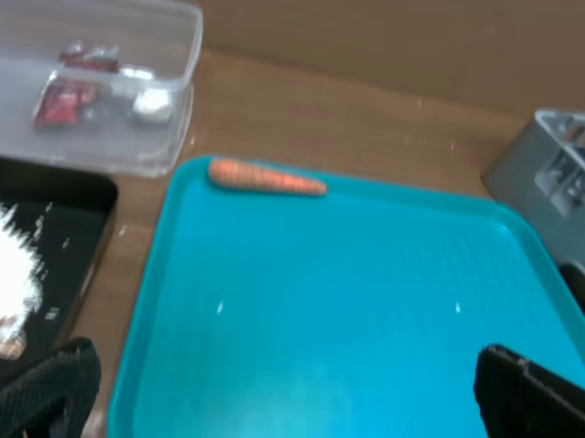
Query: Tell me the gap between the fingertips and the black tray at (28, 184). Use cm. Format: JSON
Result: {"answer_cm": 33.9}
Query: How far does the carrot at (237, 175) sit to either side of the jaws in cm? Format: JSON Use signs: + is left.
Result: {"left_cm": 5.2}
Query: How far away from the viewer does the carrot at (237, 175) sit in cm? Format: JSON
Result: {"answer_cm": 39.5}
